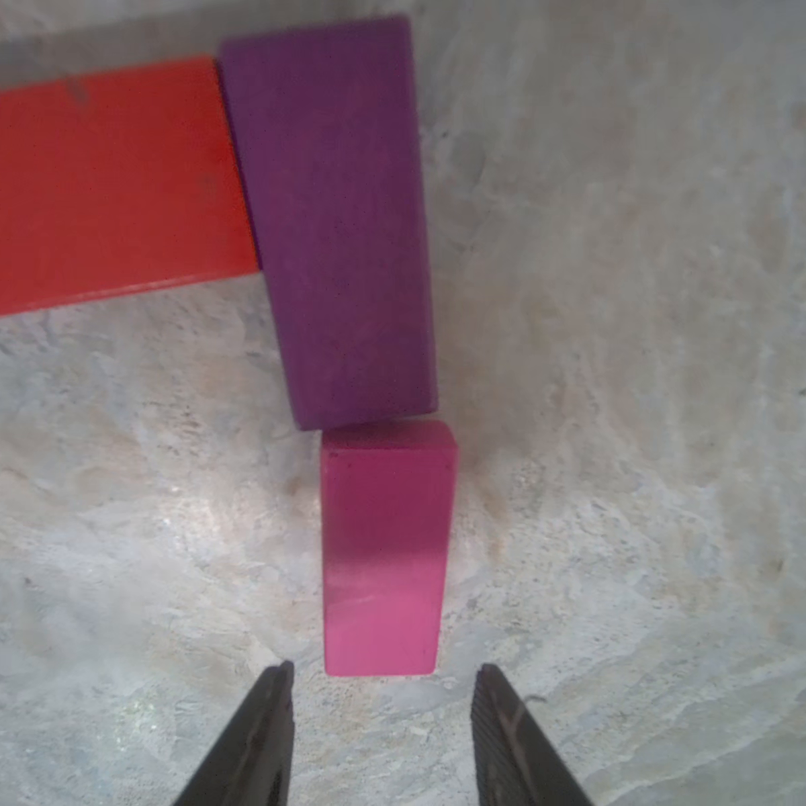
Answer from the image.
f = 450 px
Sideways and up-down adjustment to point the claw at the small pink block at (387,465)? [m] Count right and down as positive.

(0.000, -0.040)

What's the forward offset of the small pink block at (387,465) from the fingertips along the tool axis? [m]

0.015

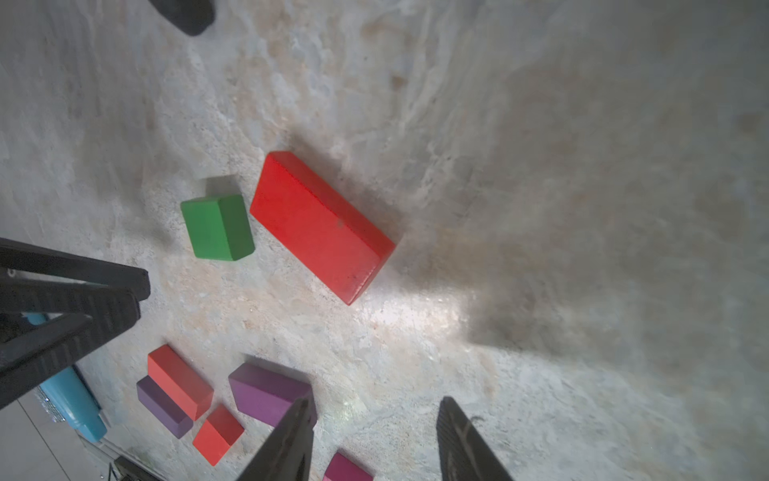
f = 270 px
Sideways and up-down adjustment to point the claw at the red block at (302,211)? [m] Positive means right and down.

(-0.030, -0.053)

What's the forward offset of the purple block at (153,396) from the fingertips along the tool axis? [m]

0.112

